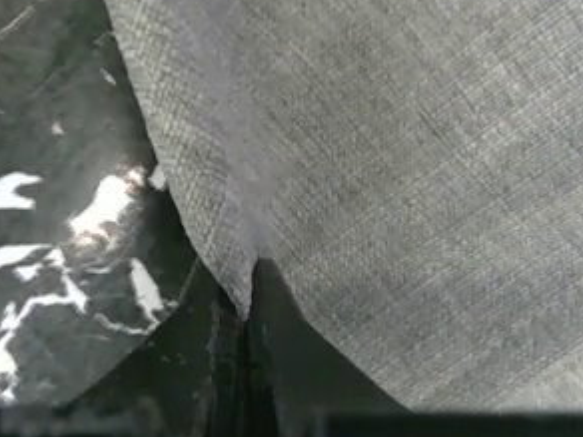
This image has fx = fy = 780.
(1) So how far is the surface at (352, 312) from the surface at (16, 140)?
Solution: 7.3 centimeters.
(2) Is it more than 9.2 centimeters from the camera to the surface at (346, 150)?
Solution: Yep.
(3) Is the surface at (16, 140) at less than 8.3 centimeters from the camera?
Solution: Nope.
